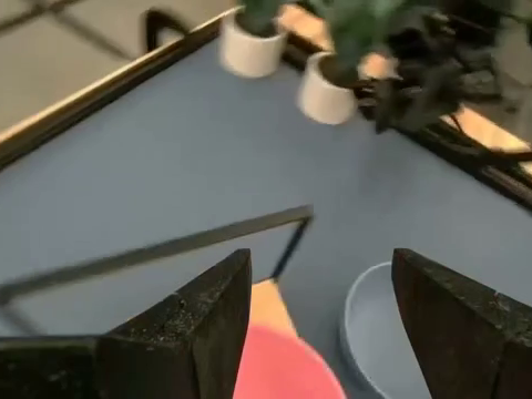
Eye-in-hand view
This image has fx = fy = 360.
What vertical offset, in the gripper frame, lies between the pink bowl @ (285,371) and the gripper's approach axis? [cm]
21.4 cm down
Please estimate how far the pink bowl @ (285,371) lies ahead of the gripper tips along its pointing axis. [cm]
about 17.1 cm
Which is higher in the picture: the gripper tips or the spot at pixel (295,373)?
the gripper tips
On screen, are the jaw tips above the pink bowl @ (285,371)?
yes
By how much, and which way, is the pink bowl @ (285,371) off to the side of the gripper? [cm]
1.5 cm left
